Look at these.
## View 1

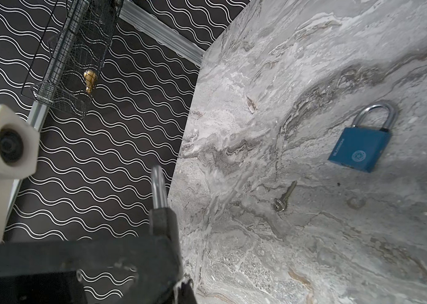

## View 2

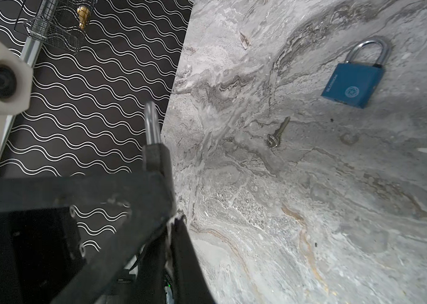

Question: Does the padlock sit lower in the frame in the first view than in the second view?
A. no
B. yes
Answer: B.

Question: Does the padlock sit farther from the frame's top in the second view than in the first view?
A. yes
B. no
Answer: B.

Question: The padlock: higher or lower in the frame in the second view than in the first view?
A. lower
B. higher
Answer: B.

